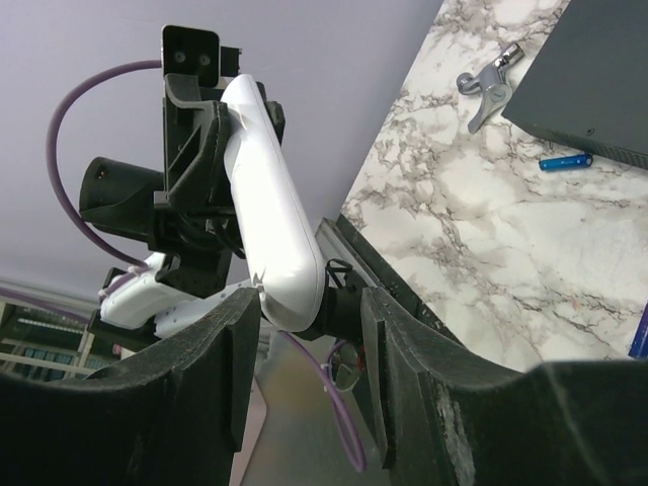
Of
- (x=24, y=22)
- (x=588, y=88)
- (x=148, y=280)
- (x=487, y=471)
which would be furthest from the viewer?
(x=24, y=22)

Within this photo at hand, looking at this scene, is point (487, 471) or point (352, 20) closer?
point (487, 471)

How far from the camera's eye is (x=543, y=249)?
0.339m

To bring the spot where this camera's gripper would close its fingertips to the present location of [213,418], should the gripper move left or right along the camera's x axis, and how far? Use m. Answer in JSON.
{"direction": "left", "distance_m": 0.019}

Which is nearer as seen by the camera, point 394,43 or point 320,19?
point 320,19

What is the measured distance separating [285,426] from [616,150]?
1.945 ft

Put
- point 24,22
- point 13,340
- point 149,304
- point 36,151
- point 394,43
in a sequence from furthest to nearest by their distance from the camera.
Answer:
point 13,340, point 394,43, point 36,151, point 24,22, point 149,304

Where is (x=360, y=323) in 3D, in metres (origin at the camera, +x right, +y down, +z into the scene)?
(0.043, 0.098, 0.501)

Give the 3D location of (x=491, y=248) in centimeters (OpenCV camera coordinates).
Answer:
(16.2, 0.3, 38.9)

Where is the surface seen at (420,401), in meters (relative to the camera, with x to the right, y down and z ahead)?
(0.015, 0.025, 0.062)

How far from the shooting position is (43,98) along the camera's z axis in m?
0.579

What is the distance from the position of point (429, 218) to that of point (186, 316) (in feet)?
1.068

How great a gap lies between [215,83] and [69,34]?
0.412 meters

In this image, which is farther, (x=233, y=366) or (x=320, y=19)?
(x=320, y=19)

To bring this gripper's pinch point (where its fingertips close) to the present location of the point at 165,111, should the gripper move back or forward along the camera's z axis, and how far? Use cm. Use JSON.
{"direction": "forward", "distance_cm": 11.5}

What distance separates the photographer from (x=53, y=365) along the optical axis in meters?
2.293

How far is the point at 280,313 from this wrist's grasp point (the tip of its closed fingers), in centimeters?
1.3

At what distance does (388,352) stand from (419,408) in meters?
0.031

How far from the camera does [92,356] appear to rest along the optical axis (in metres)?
2.327

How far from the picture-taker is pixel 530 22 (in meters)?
0.441

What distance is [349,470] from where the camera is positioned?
46.9cm

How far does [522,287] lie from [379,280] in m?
0.231

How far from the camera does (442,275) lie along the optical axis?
1.437 ft

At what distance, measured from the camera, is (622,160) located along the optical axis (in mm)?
292

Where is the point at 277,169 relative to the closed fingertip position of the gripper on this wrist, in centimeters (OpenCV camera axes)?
(-1.5, -5.2, 2.0)

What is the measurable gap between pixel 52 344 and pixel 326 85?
2.469m

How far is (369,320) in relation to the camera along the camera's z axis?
0.424ft
